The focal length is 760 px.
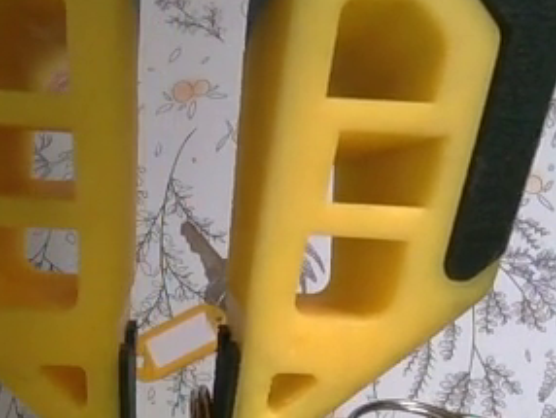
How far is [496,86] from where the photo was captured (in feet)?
0.25

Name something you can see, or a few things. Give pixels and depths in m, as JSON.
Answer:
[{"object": "half-hidden small yellow-headed key", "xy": [181, 339], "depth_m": 0.333}]

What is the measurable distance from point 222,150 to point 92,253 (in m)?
0.30

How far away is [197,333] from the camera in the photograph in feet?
1.09

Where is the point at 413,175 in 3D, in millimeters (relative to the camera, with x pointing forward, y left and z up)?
(82, -14, 3)

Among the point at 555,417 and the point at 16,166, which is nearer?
the point at 16,166

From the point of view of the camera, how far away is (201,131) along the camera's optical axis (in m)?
0.38

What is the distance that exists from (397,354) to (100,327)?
3.3 cm

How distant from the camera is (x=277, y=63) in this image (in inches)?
2.93

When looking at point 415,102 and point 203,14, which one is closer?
point 415,102

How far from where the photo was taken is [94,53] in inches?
2.75

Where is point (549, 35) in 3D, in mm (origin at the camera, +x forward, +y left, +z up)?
(74, -25, 16)

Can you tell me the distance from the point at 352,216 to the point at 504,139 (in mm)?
17

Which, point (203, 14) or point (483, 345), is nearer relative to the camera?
point (483, 345)

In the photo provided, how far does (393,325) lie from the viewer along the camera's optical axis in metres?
0.08

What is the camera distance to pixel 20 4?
0.07 metres

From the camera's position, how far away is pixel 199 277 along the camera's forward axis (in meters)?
0.35

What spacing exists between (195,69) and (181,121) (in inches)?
1.26
